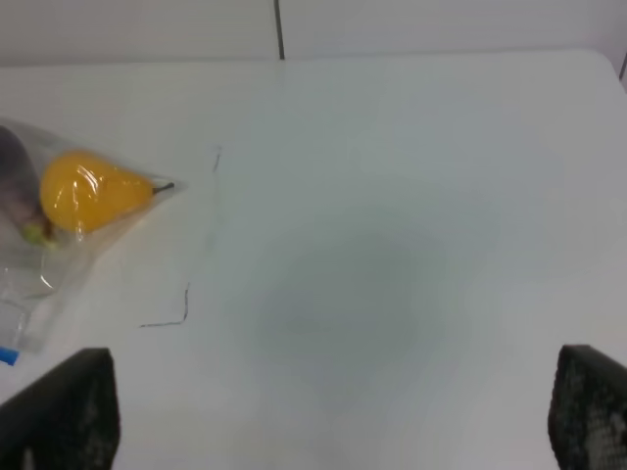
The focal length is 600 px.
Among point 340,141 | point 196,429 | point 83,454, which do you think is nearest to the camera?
point 83,454

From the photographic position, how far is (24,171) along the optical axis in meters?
0.561

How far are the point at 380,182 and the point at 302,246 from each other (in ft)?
0.341

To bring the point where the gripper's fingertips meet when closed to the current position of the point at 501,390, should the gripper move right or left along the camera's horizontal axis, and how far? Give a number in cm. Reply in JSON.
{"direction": "right", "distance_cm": 12.4}

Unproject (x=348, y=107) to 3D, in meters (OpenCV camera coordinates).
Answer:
(0.034, -0.135, 0.627)

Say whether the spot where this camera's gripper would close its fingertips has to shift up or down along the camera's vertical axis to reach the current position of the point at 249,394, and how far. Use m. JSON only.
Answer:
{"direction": "down", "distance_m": 0.079}

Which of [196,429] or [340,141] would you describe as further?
[340,141]

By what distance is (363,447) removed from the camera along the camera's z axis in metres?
0.385

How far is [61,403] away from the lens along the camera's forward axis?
97 millimetres

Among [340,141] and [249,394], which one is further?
[340,141]

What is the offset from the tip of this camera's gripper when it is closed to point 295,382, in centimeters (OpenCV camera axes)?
(-1.7, 7.2, 29.7)

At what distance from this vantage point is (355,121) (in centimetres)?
61.0

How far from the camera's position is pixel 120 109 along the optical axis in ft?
2.076

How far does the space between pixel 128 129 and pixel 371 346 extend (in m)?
0.344

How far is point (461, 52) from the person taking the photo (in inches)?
27.18

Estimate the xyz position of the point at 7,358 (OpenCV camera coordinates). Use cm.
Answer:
(-22.0, 8.8, 43.0)

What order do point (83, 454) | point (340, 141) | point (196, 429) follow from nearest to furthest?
point (83, 454) < point (196, 429) < point (340, 141)

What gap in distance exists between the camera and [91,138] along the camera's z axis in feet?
1.967

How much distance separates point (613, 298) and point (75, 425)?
0.446m

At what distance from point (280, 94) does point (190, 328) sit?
0.988ft

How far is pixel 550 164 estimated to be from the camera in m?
0.560

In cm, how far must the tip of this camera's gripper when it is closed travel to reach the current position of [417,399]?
30.6

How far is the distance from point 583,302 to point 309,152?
10.89 inches

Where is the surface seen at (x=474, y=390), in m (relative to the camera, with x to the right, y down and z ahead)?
(0.109, 0.106, 0.411)

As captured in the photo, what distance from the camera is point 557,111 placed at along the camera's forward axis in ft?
2.014

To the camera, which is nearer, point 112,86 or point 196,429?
point 196,429

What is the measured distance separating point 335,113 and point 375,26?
0.131 meters
